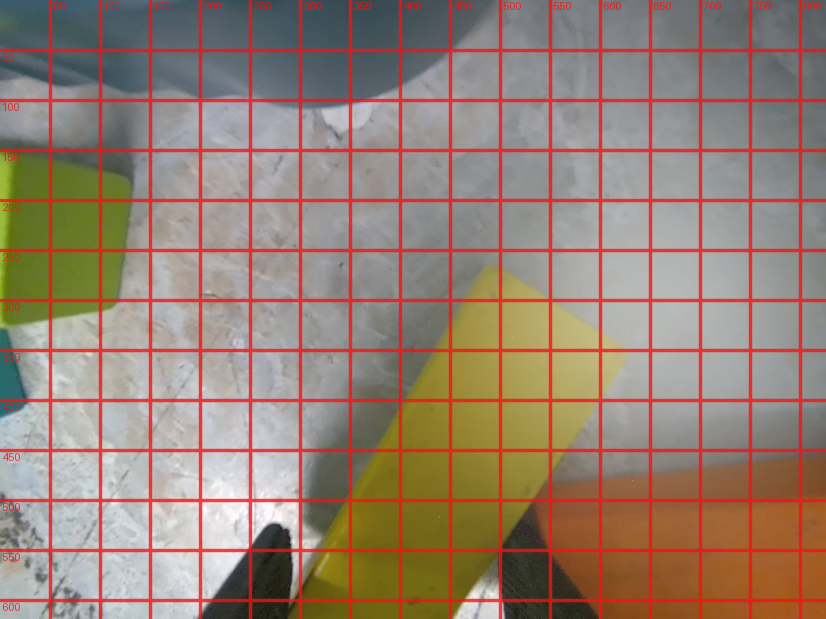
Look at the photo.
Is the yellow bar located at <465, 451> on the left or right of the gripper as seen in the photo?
Right
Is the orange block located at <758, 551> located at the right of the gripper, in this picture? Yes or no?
Yes
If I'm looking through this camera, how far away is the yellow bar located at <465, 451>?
3.4 in
